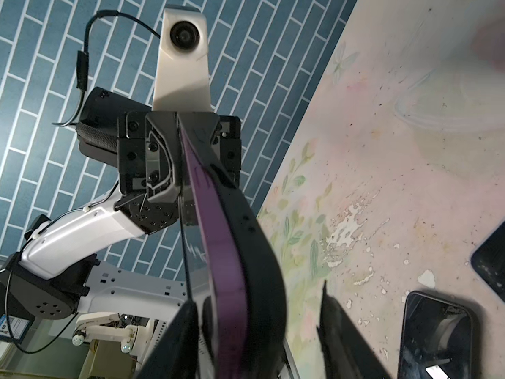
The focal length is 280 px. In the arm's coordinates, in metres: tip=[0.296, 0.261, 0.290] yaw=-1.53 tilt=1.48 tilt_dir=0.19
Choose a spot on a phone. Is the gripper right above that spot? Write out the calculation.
Phone: at (435, 366)
Where the gripper would land: right of the picture
Gap right in the picture: about -0.108 m
Gap up in the picture: about 0.059 m
Picture right, in the arm's axes = (cos(yaw), sin(yaw)) = (cos(-1.53), sin(-1.53)) = (0.041, -0.999)
Picture up, in the arm's axes = (-sin(yaw), cos(yaw)) = (0.999, 0.041)
Move = gap right * picture right + gap up * picture up = -0.108 * (0.041, -0.999) + 0.059 * (0.999, 0.041) = (0.055, 0.110) m
Target = tip + move = (0.296, 0.261) + (0.055, 0.110) = (0.351, 0.371) m
Length of the move = sqrt(0.055^2 + 0.110^2) = 0.123 m
Lined up (within 0.02 m)? 0.123 >= 0.02, so no
